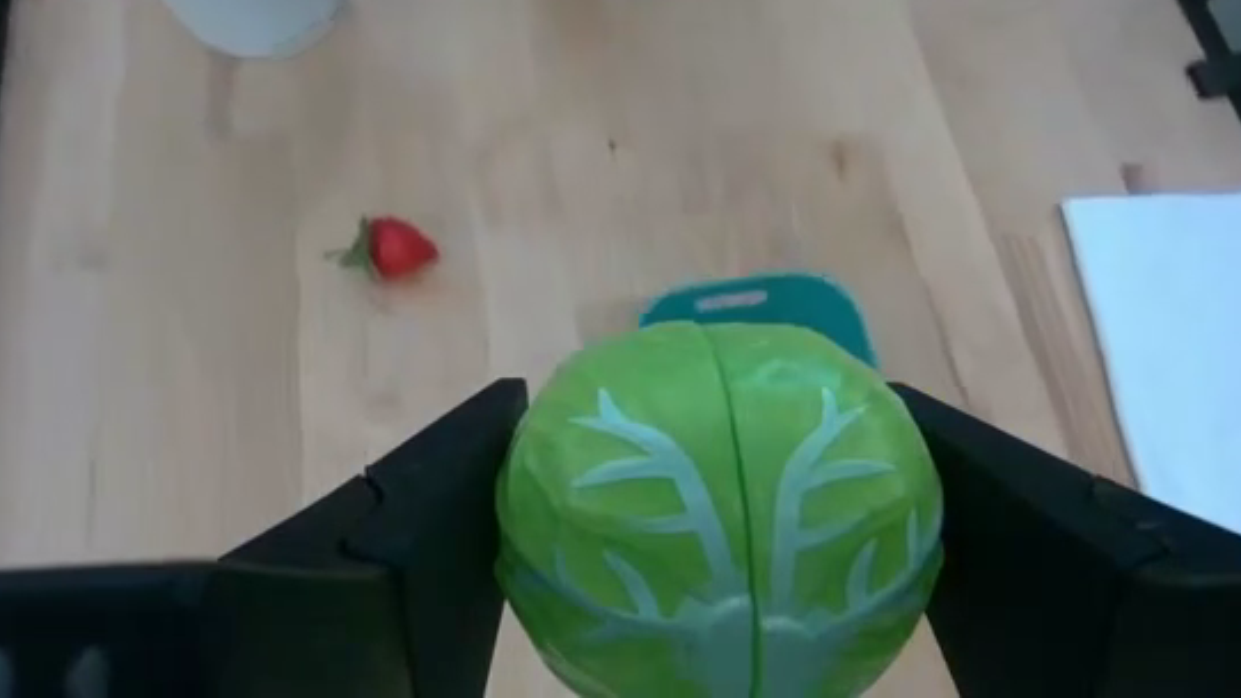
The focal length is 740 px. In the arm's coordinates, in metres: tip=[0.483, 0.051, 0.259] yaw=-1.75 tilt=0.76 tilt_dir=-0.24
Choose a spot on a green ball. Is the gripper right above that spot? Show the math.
Green ball: at (722, 504)
Spot straight below the gripper: (713, 422)
Gap right in the picture ≈ -0.004 m
Gap up in the picture ≈ -0.017 m
Picture right, in the arm's axes = (cos(yaw), sin(yaw)) = (cos(-1.75), sin(-1.75)) = (-0.178, -0.984)
Picture up, in the arm's axes = (-sin(yaw), cos(yaw)) = (0.984, -0.178)
Move = gap right · picture right + gap up · picture up = -0.004 · (-0.178, -0.984) + (-0.017) · (0.984, -0.178) = (-0.016, 0.007) m
New position = tip + move = (0.483, 0.051) + (-0.016, 0.007) = (0.467, 0.058) m
Length of the move = √((-0.016)² + 0.007²) = 0.017 m
Lined up (within 0.02 m)? 0.017 < 0.02, so yes
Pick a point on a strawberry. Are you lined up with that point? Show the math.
Strawberry: at (392, 250)
Spot straight below the gripper: (713, 422)
Gap right in the picture ≈ -0.126 m
Gap up in the picture ≈ 0.142 m
Picture right, in the arm's axes = (cos(yaw), sin(yaw)) = (cos(-1.75), sin(-1.75)) = (-0.178, -0.984)
Picture up, in the arm's axes = (-sin(yaw), cos(yaw)) = (0.984, -0.178)
Move = gap right · picture right + gap up · picture up = -0.126 · (-0.178, -0.984) + 0.142 · (0.984, -0.178) = (0.162, 0.099) m
New position = tip + move = (0.483, 0.051) + (0.162, 0.099) = (0.645, 0.150) m
Length of the move = √(0.162² + 0.099²) = 0.190 m
Lined up (within 0.02 m)? 0.190 ≥ 0.02, so no
